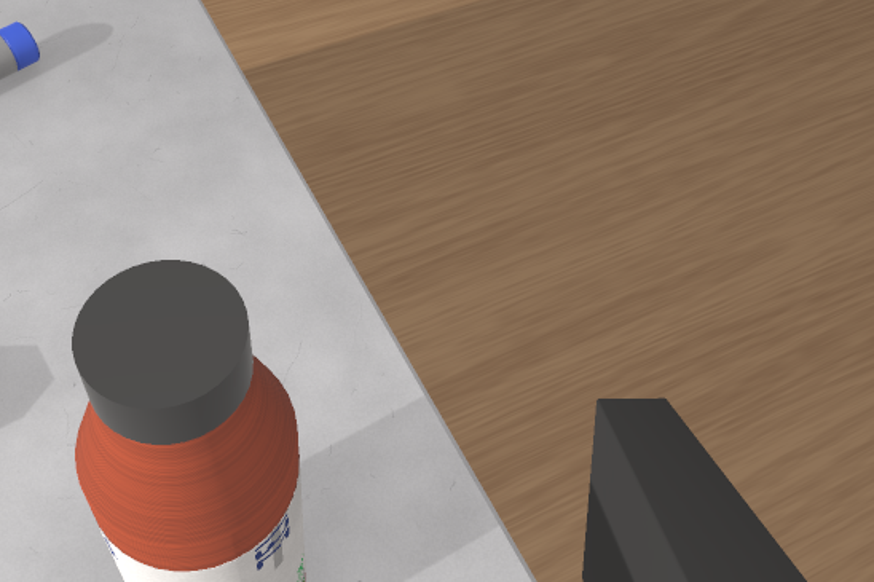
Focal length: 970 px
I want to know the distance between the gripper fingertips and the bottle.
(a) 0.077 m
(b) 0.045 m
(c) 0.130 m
a
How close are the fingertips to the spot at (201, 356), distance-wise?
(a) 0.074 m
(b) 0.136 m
a
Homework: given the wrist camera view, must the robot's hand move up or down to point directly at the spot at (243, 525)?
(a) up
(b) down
b
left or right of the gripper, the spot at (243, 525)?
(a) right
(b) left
b
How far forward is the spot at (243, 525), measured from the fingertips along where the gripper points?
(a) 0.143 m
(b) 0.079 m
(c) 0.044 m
b
